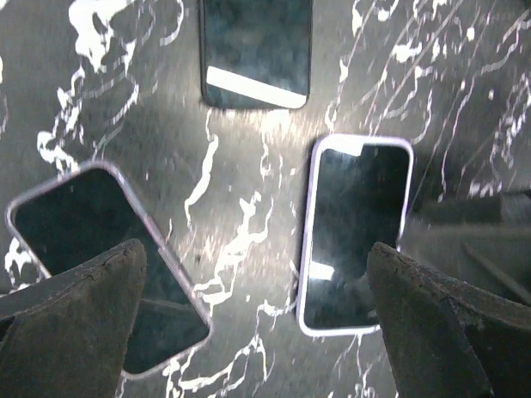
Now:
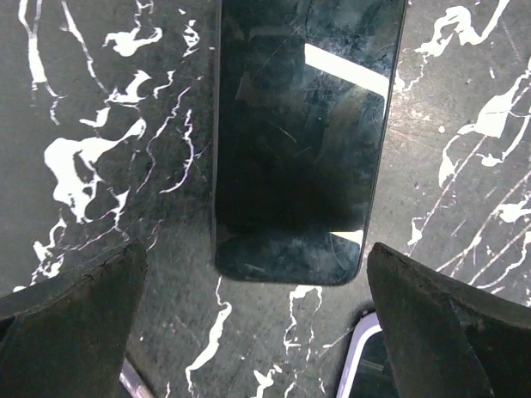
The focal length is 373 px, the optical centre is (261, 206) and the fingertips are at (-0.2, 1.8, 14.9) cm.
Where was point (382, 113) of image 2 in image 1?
out of view
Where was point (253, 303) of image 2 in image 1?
[234, 133]
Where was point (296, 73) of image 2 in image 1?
out of view
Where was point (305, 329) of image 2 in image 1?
[275, 158]
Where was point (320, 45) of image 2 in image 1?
out of view
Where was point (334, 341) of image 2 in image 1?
[298, 166]
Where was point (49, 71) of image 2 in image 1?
out of view
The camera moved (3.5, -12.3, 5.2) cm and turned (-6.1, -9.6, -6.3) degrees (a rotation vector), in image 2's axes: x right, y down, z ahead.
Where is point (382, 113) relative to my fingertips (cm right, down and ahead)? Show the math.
In image 1: out of view, so can't triangulate
Depth by eye ≈ 15.1 cm
Right of the camera = (x - centre x) * depth / focal length = (382 - 261) * 15.1 / 373 = 4.9 cm
Down from the camera = (y - centre y) * depth / focal length = (113 - 206) * 15.1 / 373 = -3.8 cm
Offset = (right, down, depth) - fingertips = (4.9, -3.8, 15.1) - (-0.2, 1.8, 14.9) = (5.1, -5.6, 0.2) cm
If I closed now, would that point be between the fingertips? no
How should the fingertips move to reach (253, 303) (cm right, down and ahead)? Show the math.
In image 1: (234, 133)
Lens distortion: small
Without the rotation = (234, 133) rotated by (6.1, 9.6, 6.3) degrees = (307, 91)
Disparity in y = 91 - 303 = -212 px
Pixels from centre = 91 - 206 = -115 px
Depth = (focal length * move down - pixels from centre * move ahead) / disparity = (373 * (-12.3) - (-115) * 5.2) / (-212) = (-4587.9 - (-598)) / (-212) = -3989.9 / (-212) = 18.8 cm
Right of the camera = (x - centre x) * depth / focal length = (253 - 261) * 18.8 / 373 = -0.4 cm
Down from the camera = (y - centre y) * depth / focal length = (303 - 206) * 18.8 / 373 = 4.9 cm
Offset = (right, down, depth) - fingertips = (-0.4, 4.9, 18.8) - (-0.2, 1.8, 14.9) = (-0.2, 3.1, 3.9) cm
If I closed now, would that point be between the fingertips? no
